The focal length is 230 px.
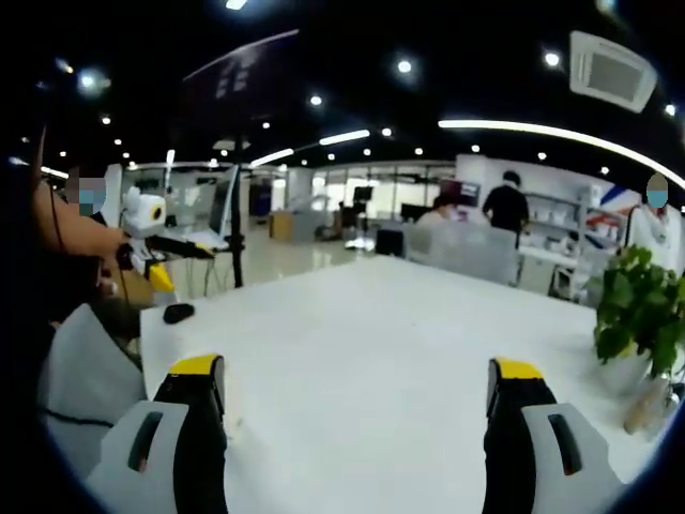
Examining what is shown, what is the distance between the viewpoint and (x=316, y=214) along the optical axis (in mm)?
5821

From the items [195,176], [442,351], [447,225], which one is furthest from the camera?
[195,176]

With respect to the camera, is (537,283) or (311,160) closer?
(537,283)

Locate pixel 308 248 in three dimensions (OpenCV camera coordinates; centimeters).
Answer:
(-102.9, -26.0, 515.8)

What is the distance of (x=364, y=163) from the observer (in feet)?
18.871

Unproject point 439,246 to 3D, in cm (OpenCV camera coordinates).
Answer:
(45.6, -7.1, 114.5)

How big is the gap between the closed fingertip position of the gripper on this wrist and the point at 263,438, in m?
0.232

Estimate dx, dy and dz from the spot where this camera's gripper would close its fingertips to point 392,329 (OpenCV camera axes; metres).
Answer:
(0.083, 0.113, 0.402)

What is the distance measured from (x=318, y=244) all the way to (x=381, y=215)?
1.834m

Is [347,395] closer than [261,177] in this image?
Yes

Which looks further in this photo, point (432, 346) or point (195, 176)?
point (195, 176)

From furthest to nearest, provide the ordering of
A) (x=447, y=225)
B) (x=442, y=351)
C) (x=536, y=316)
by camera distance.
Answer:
(x=447, y=225)
(x=536, y=316)
(x=442, y=351)

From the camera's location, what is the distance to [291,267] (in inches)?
150.26

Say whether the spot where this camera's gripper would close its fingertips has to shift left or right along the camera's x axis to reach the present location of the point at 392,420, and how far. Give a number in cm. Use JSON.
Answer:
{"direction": "right", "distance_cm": 4.4}

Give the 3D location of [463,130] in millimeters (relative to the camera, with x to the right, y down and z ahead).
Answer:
(2176, -2566, 3550)

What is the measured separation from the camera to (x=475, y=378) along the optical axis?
0.340m

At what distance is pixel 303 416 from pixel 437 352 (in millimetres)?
302

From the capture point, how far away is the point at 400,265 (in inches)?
45.18

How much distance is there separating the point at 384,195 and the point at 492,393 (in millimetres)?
6237

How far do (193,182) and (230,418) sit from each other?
6.708m

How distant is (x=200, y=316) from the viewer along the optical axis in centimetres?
48.2

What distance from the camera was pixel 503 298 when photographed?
743mm

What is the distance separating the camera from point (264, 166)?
17.736ft

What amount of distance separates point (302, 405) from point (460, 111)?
13.160 feet

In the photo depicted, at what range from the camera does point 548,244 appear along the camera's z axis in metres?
3.360

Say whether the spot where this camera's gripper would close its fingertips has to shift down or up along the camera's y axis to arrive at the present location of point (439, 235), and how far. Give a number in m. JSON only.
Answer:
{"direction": "up", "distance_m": 0.190}

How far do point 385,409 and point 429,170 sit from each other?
604.0 cm
